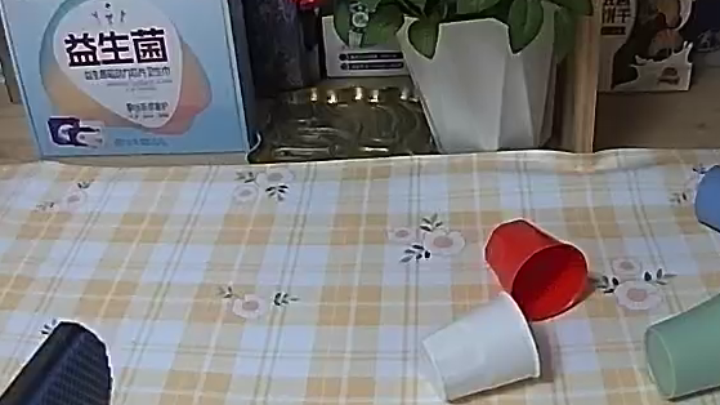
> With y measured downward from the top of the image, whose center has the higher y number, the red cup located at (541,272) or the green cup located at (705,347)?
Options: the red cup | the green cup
the green cup
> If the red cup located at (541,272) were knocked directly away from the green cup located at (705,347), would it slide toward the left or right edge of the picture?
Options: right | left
left
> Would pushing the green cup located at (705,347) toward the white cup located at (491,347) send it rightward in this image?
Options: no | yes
no
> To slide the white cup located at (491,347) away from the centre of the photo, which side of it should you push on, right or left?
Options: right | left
left
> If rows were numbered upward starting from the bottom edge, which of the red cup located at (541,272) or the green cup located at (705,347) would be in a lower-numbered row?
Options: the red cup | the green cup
the green cup
